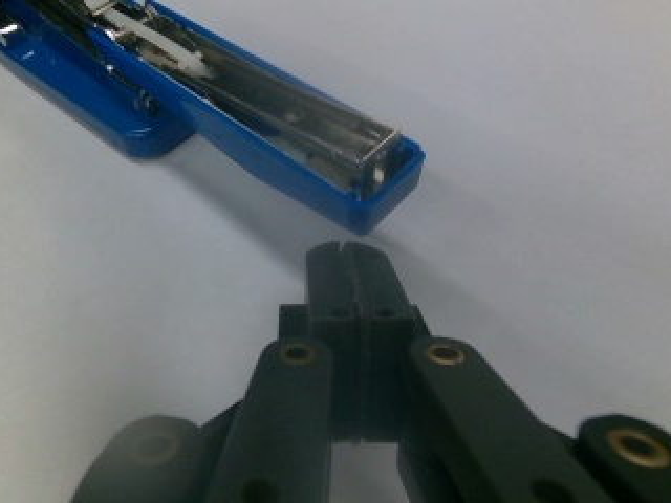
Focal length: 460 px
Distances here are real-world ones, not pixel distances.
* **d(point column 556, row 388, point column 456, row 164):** 7.5 cm
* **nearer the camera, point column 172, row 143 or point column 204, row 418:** point column 204, row 418
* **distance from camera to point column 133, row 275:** 12.8 cm
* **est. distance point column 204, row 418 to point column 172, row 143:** 9.2 cm
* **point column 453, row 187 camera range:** 14.8 cm
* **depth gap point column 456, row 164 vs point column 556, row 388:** 3.8 cm
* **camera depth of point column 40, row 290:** 12.5 cm
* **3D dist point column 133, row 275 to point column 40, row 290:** 2.7 cm
